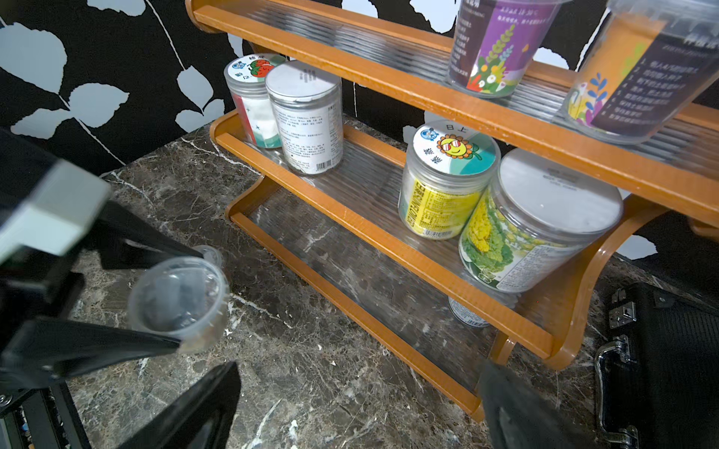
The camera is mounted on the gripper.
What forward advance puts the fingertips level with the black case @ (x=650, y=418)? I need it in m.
approx. 0.099 m
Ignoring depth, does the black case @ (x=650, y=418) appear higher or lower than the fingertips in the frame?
lower
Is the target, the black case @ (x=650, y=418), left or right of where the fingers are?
right
